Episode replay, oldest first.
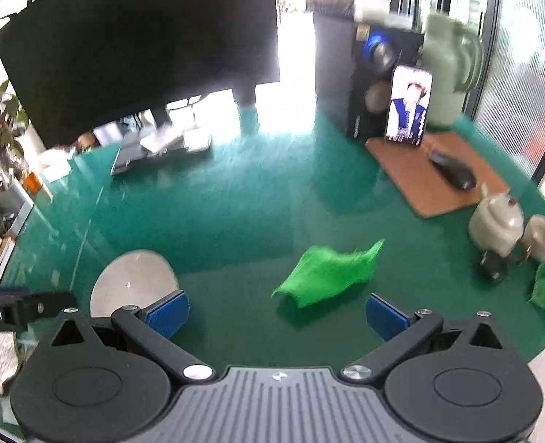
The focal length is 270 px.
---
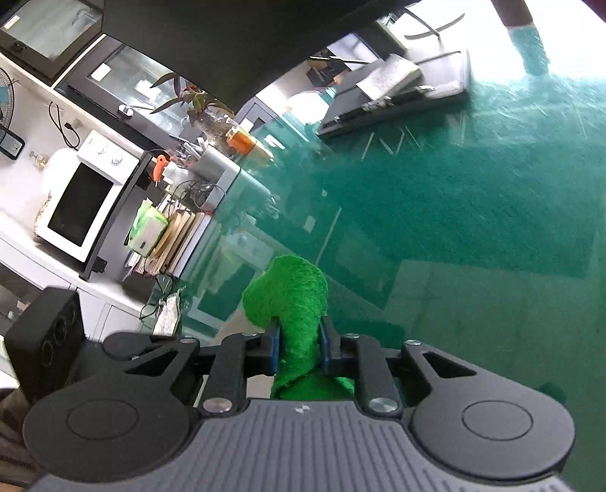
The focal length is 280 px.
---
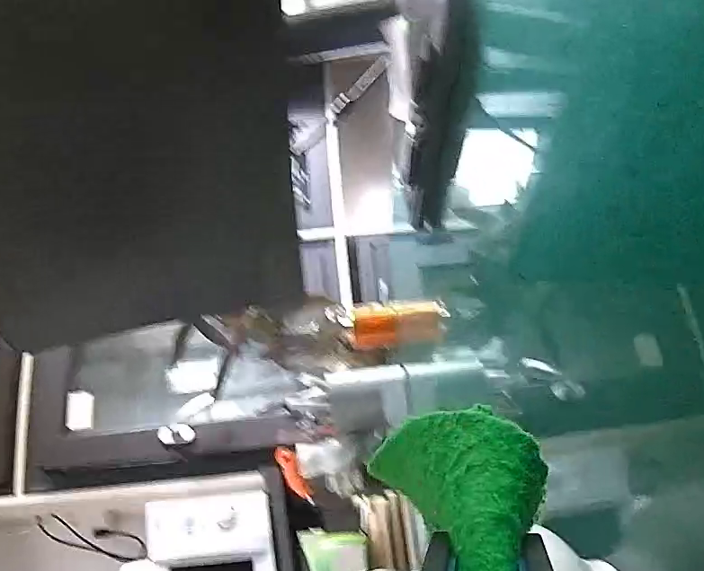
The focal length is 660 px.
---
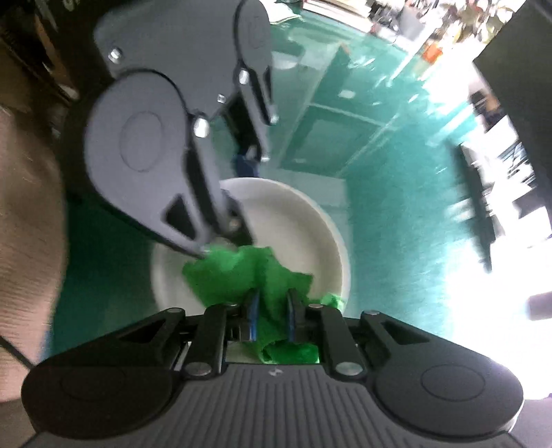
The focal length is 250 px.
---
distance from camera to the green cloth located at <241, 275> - 12.8 cm
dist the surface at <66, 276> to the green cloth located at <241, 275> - 17.4 cm
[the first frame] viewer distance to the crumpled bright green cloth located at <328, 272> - 27.9 cm
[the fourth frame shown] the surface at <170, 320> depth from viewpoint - 8.0 cm
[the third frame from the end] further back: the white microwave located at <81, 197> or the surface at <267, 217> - The white microwave located at <81, 197>
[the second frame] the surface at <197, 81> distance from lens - 38.4 cm
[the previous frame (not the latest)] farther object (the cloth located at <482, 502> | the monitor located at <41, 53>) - The monitor
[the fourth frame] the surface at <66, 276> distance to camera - 17.2 cm
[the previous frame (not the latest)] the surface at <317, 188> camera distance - 182.6 cm
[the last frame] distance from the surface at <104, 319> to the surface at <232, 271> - 14.0 cm
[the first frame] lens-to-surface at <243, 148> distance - 50.1 cm
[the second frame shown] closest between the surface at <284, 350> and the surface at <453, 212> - The surface at <284, 350>
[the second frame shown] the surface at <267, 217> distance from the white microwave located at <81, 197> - 84.0 cm
